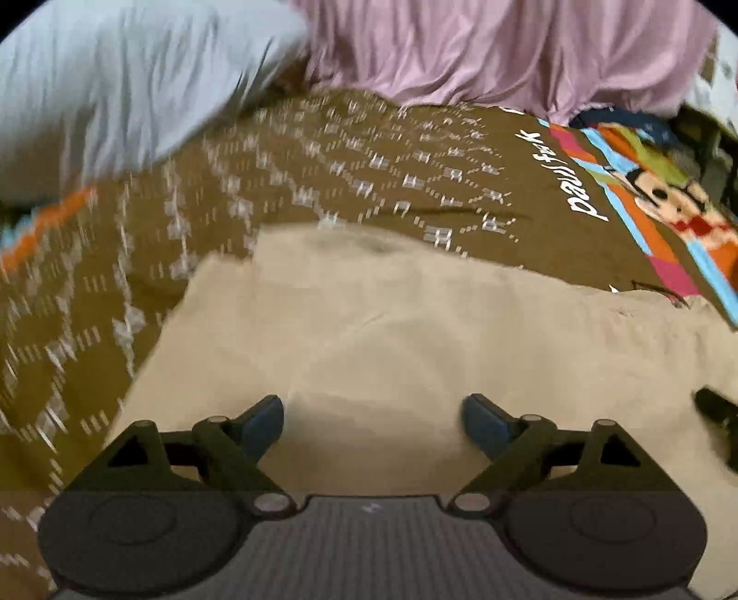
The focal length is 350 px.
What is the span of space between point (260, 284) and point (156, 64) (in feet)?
1.81

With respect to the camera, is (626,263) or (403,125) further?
(403,125)

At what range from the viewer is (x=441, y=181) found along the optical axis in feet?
1.40

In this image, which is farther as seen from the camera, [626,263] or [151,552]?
[626,263]

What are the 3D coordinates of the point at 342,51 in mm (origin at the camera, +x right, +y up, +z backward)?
(-101, 910, -896)

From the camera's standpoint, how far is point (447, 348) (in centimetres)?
16.9

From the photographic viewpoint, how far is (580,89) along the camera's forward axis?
2.886 ft

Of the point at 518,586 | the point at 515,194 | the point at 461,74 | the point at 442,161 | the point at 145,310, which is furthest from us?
the point at 461,74

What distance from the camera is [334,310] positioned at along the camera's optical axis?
18.7 centimetres

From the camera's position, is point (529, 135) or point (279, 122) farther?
point (529, 135)

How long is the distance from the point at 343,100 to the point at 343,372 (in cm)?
75.0

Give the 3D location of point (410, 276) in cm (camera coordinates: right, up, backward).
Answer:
(2.2, 2.5, -19.5)

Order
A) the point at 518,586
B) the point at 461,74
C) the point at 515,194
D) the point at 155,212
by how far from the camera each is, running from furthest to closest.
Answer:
the point at 461,74, the point at 515,194, the point at 155,212, the point at 518,586

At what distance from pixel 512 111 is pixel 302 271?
0.96m

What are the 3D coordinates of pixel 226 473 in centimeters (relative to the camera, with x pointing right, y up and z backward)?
(-3.4, -3.6, -6.9)

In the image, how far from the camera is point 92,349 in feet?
0.63

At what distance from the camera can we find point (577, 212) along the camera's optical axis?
426 millimetres

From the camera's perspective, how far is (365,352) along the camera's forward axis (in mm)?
167

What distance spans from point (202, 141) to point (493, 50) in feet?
3.06

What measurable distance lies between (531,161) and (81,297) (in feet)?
2.30

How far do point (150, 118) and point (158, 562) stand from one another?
2.103 ft

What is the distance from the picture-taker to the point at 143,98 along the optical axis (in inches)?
15.31

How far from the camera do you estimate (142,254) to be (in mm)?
277
